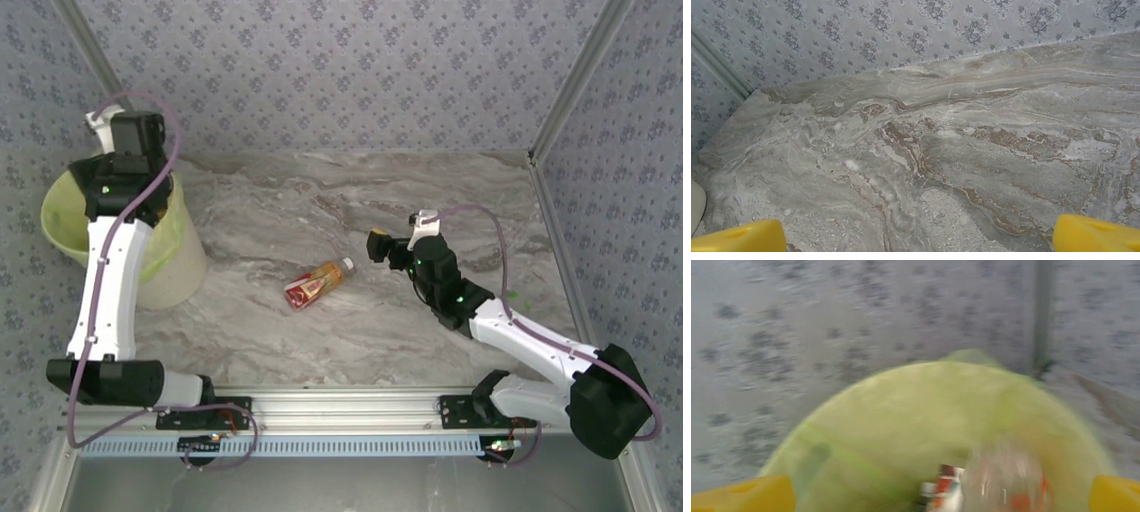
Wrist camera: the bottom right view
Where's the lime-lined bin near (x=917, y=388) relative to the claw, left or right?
left
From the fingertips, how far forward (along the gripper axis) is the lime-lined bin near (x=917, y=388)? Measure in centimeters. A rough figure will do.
Something like 19 centimeters.
